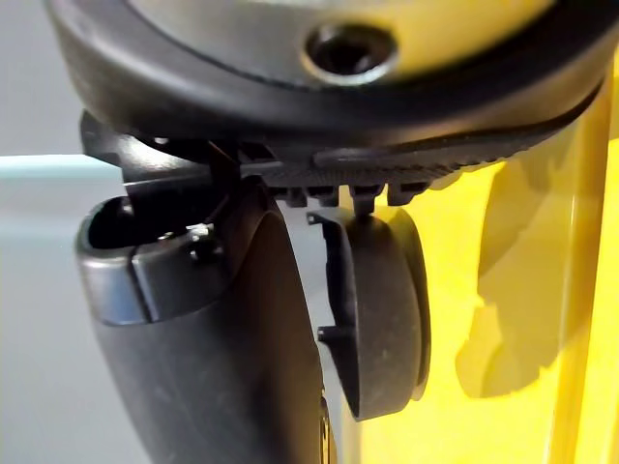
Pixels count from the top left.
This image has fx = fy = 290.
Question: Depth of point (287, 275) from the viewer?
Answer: 8.8 centimetres from the camera.

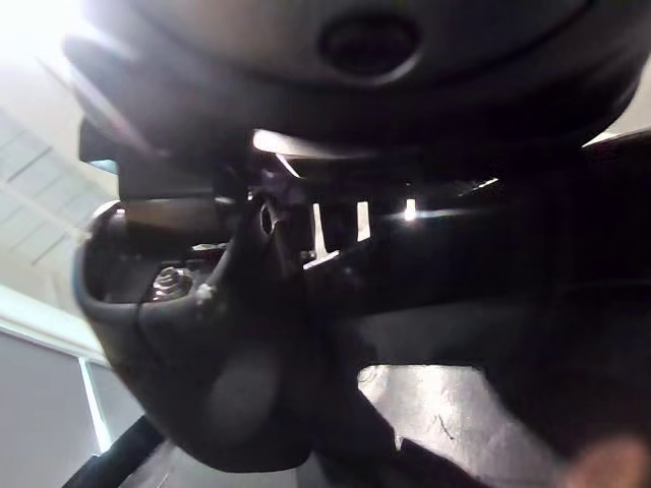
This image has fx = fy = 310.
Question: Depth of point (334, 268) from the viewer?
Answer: 10.5 centimetres from the camera.

